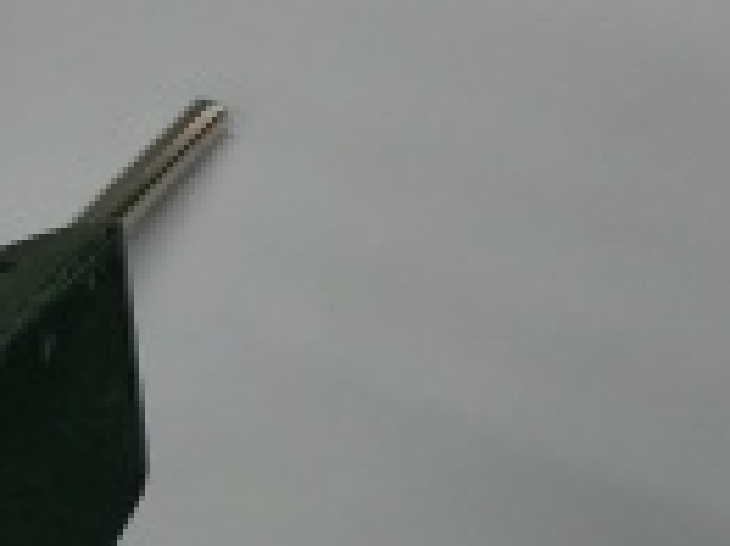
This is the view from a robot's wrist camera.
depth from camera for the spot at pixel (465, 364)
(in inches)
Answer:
6
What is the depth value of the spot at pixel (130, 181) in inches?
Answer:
7
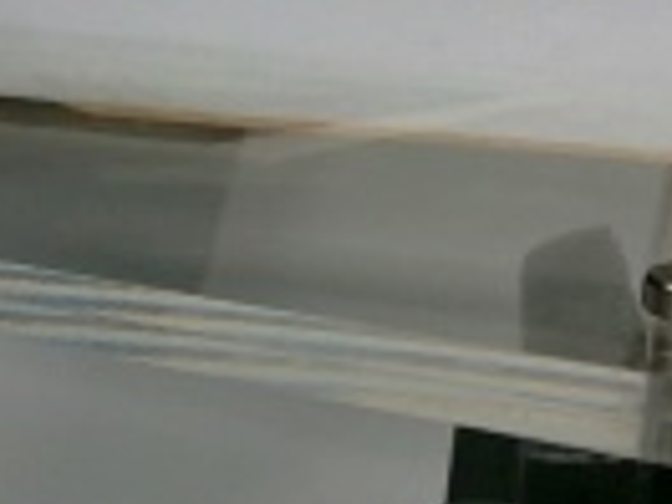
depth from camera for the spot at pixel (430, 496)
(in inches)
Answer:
9
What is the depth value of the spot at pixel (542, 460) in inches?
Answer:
3
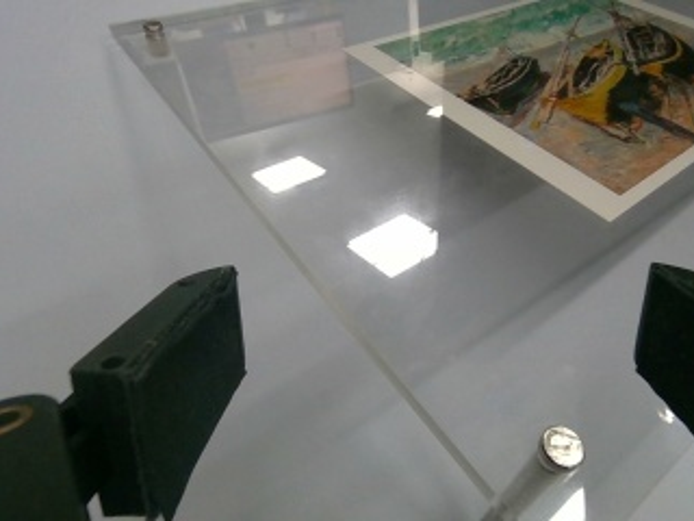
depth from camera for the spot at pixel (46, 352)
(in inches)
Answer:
6
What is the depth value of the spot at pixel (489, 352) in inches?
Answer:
6
